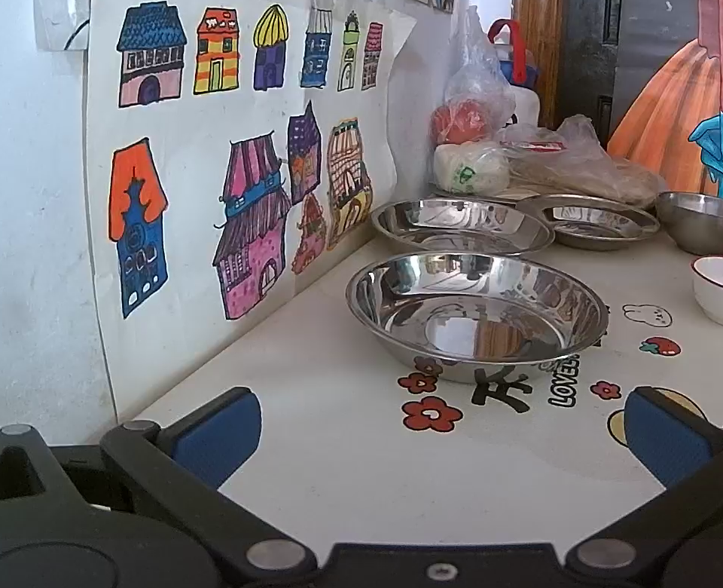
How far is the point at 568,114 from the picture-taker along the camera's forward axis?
0.991m

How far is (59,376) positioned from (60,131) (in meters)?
0.105

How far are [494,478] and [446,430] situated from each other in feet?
0.133

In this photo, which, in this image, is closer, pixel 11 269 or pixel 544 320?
pixel 11 269

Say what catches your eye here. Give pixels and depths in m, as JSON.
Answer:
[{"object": "smaller steel plate", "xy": [596, 220], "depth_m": 0.597}, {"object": "large steel plate", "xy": [476, 314], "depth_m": 0.395}, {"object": "steel bowl", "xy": [708, 222], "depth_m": 0.496}]

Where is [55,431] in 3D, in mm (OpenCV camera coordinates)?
(-143, 64, 227)

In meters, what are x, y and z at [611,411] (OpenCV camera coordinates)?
(0.137, 0.068, 0.287)

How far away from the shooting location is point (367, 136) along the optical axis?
0.510m

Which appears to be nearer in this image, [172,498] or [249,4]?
[172,498]

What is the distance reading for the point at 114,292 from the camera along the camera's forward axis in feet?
0.834

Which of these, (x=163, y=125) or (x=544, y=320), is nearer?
(x=163, y=125)

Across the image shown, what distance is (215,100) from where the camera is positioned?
0.294m

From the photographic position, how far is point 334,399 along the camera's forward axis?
302mm

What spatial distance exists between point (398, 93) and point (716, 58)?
710 millimetres

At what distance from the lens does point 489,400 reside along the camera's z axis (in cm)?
30.1

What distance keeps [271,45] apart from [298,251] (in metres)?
0.151

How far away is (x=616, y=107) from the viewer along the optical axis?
37.32 inches

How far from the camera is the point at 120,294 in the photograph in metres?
0.258
